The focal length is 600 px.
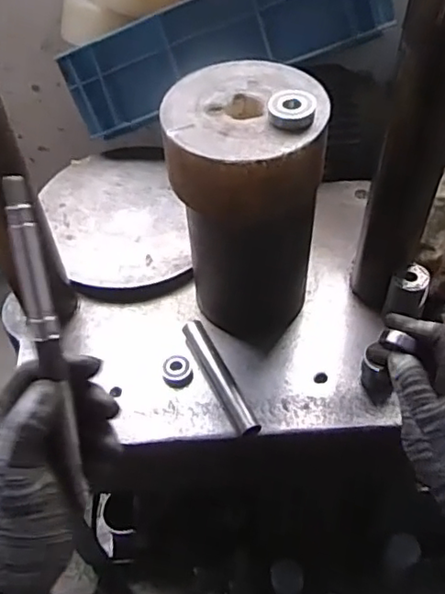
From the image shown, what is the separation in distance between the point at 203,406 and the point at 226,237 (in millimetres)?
181

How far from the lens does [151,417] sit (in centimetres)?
63.2

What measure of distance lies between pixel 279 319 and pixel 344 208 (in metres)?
0.219

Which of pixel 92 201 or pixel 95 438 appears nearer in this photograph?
pixel 95 438

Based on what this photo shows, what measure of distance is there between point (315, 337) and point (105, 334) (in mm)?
246

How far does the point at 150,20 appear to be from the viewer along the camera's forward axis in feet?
2.552

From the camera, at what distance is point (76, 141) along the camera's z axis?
49.22 inches

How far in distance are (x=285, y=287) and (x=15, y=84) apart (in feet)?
2.580

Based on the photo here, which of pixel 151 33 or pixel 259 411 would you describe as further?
pixel 151 33

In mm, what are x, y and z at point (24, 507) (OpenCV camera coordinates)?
(-116, 122, 342)

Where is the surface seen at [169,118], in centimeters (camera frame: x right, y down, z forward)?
(-4.6, -15.4, 53.1)

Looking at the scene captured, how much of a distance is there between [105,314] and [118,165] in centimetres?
24.5

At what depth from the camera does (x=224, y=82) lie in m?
0.564

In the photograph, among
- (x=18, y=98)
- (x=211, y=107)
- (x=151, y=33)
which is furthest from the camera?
(x=18, y=98)

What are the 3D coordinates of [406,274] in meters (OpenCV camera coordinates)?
(0.196, -0.023, 0.652)

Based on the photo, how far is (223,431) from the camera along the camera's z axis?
2.007ft

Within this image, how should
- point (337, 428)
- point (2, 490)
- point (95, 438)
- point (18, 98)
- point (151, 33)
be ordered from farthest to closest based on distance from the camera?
point (18, 98) > point (151, 33) > point (337, 428) > point (95, 438) > point (2, 490)

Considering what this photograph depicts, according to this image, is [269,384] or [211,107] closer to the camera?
[211,107]

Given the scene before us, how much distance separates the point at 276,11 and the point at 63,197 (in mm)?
360

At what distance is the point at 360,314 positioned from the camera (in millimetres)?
710

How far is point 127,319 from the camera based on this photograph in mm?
718

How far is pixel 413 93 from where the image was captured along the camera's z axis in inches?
20.32

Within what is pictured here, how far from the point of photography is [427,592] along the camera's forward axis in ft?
2.791
